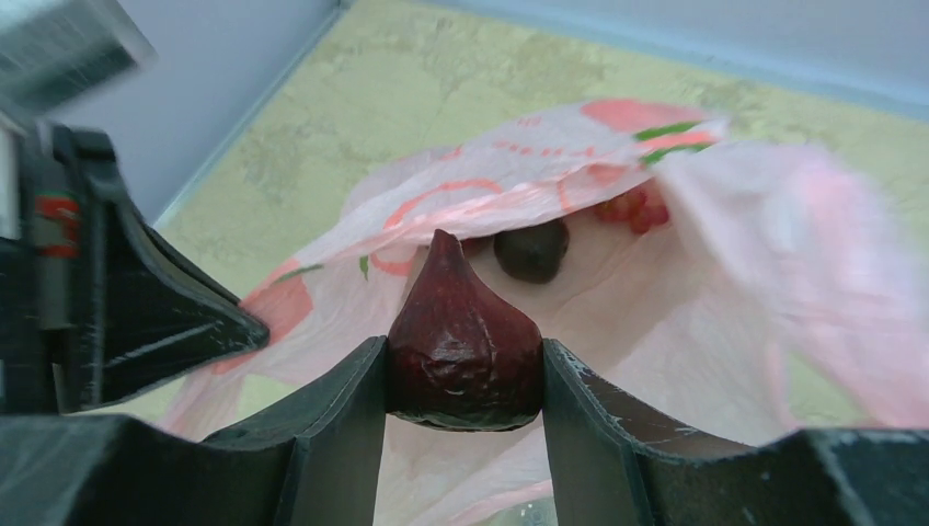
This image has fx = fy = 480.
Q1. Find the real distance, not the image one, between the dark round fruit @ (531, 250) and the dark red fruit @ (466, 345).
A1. 27.8 cm

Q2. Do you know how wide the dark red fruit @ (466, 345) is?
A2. 4.2 cm

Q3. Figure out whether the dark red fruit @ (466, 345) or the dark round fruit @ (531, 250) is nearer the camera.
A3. The dark red fruit

